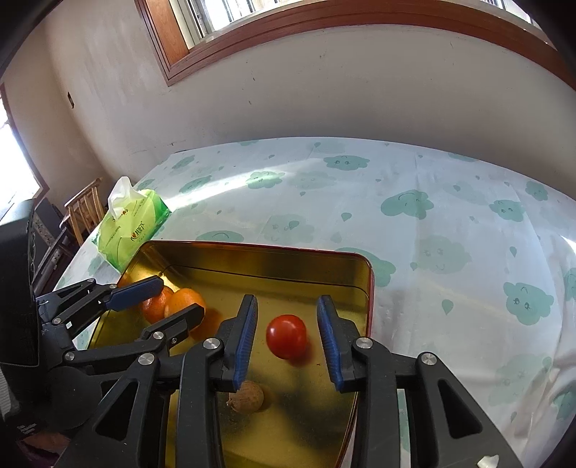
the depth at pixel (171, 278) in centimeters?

23.6 centimeters

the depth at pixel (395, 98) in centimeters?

33.1 centimeters

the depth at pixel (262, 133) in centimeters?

57.5 centimeters

